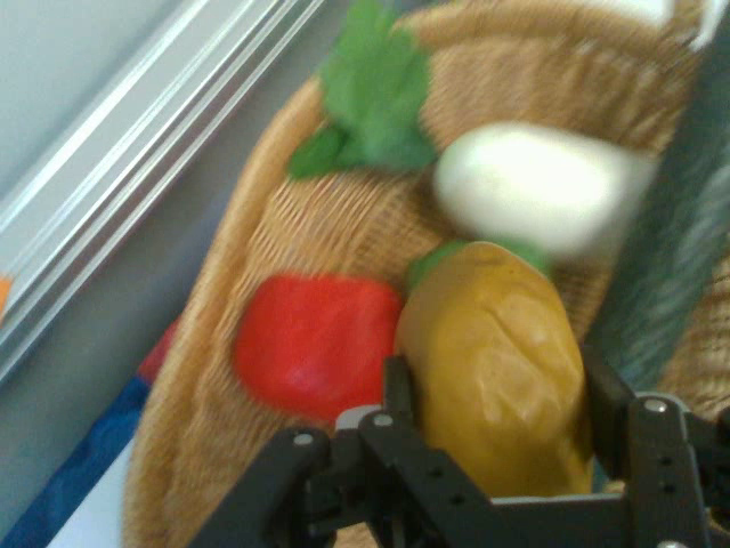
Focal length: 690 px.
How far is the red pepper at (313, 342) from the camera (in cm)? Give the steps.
True size ≈ 6.2 cm
Edges: (300, 415), (326, 276)
Size in the image = √((326 - 300)² + (415 - 276)²) = 141 px
Depth = focal length × true size / size in the image = 690 × 6.2 / 141 = 30.3 cm
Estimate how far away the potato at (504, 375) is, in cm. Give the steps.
True size ≈ 4.0 cm
Edges: (418, 403), (578, 353)
Size in the image = √((578 - 418)² + (403 - 353)²) = 168 px
Depth = focal length × true size / size in the image = 690 × 4.0 / 168 = 16.4 cm
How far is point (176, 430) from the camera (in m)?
0.303
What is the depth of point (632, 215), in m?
0.308
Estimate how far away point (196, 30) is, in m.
0.511
